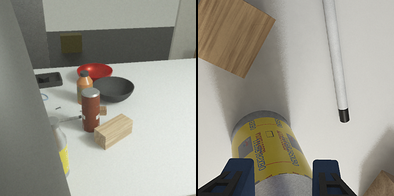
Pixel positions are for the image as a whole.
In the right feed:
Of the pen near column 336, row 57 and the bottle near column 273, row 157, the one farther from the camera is the pen.
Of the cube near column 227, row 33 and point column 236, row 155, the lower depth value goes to the cube near column 227, row 33.
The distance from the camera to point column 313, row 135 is 28 centimetres.
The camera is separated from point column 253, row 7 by 19 centimetres.
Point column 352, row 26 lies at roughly 25 centimetres from the camera.
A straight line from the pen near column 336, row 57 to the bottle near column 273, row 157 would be 11 centimetres long.
